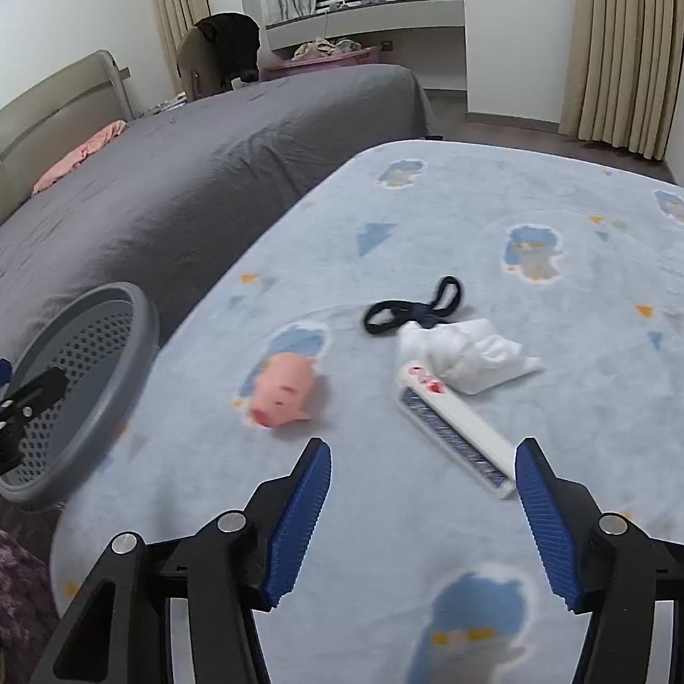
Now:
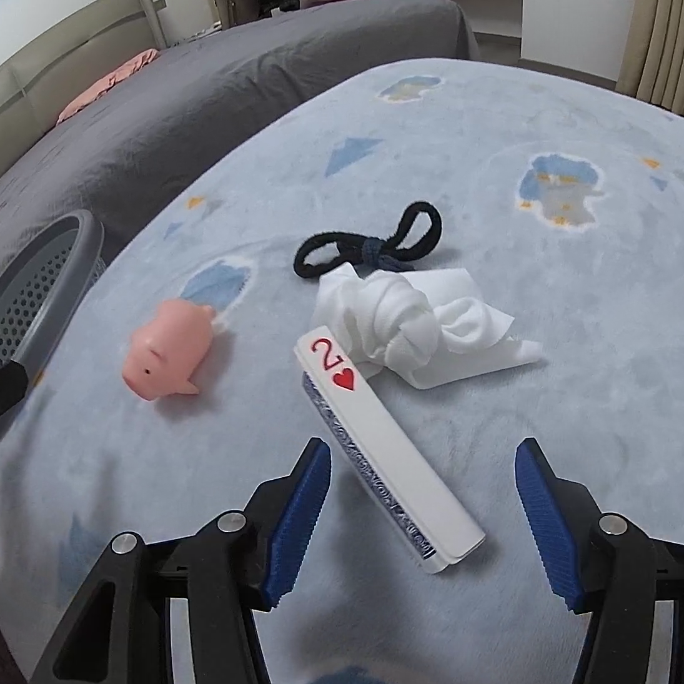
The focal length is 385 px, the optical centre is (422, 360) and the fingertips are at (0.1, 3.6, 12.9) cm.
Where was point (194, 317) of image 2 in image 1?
[304, 364]
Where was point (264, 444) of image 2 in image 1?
[373, 446]
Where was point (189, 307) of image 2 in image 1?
[299, 357]
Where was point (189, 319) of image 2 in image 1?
[302, 365]
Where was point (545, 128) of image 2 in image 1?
[513, 203]
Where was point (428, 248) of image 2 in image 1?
[455, 307]
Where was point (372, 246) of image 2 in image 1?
[420, 308]
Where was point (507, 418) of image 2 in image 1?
[527, 404]
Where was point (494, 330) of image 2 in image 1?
[512, 352]
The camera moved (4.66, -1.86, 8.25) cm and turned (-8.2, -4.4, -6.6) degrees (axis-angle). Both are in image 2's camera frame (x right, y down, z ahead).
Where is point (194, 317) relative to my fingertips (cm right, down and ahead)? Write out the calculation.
Match in image 1: (304, 364)
Lens distortion: too large to triangulate
Depth by eye ≈ 14.3 cm
Right of the camera ≈ -9.8 cm
Down from the camera ≈ -1.8 cm
Offset = (right, down, depth) - fingertips = (-9.8, -1.8, 14.3) - (0.1, 3.6, 12.9) = (-9.9, -5.4, 1.4) cm
Between the fingers? no
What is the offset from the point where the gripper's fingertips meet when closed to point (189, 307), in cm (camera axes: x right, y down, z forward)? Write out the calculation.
Match in image 1: (299, 357)
Lens distortion: too large to triangulate
Depth by eye ≈ 14.3 cm
Right of the camera ≈ -10.1 cm
Down from the camera ≈ -2.3 cm
Offset = (right, down, depth) - fingertips = (-10.1, -2.3, 14.3) - (0.1, 3.6, 12.9) = (-10.2, -5.9, 1.4) cm
Between the fingers? no
